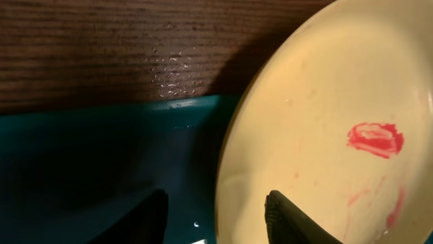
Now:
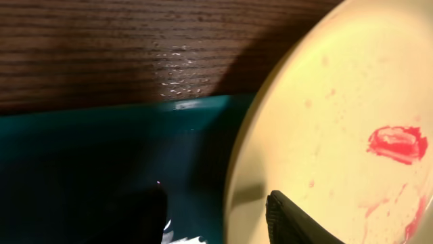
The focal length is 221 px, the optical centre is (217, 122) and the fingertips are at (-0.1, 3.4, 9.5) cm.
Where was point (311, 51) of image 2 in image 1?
[291, 55]
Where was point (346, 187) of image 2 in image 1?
[330, 180]
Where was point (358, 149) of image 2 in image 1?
[338, 143]
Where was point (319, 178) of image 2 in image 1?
[303, 169]
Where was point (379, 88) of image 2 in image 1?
[357, 89]
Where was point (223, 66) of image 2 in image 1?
[215, 69]
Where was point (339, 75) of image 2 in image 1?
[319, 78]
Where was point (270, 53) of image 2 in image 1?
[256, 58]
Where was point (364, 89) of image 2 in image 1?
[343, 90]
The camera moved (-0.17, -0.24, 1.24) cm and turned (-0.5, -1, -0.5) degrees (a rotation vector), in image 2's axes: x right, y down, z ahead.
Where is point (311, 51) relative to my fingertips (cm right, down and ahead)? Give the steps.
In image 1: (291, 55)
Lens distortion: small
Corrected for the turn = (291, 55) rotated by (0.5, 1, 0.5) degrees = (296, 53)
Disparity in x = 296 - 311 = -15 px
Pixels from centre = 296 - 217 = 79 px
Depth = (focal length * move right - pixels from centre * move ahead) / disparity = (221 * (-0.17) - 79 * 1.24) / (-15) = (-37.57 - 97.96) / (-15) = -135.53 / (-15) = 9.0 cm
Right of the camera = (x - centre x) * depth / focal length = (311 - 217) * 9.0 / 221 = 3.8 cm
Down from the camera = (y - centre y) * depth / focal length = (51 - 122) * 9.0 / 221 = -2.9 cm
Offset = (right, down, depth) - fingertips = (3.8, -2.9, 9.0) - (-0.1, 3.4, 9.5) = (3.9, -6.3, -0.5) cm
Between the fingers? no
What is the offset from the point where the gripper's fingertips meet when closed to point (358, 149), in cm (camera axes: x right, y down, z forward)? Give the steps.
In image 1: (338, 143)
Lens distortion: small
Corrected for the turn = (338, 143) rotated by (0.5, 1, 0.5) degrees = (343, 142)
Disparity in x = 343 - 358 = -15 px
Pixels from centre = 343 - 217 = 126 px
Depth = (focal length * move right - pixels from centre * move ahead) / disparity = (221 * (-0.17) - 126 * 1.24) / (-15) = (-37.57 - 156.24) / (-15) = -193.81 / (-15) = 12.9 cm
Right of the camera = (x - centre x) * depth / focal length = (358 - 217) * 12.9 / 221 = 8.2 cm
Down from the camera = (y - centre y) * depth / focal length = (149 - 122) * 12.9 / 221 = 1.6 cm
Offset = (right, down, depth) - fingertips = (8.2, 1.6, 12.9) - (-0.1, 3.4, 9.5) = (8.3, -1.8, 3.4) cm
Between the fingers? no
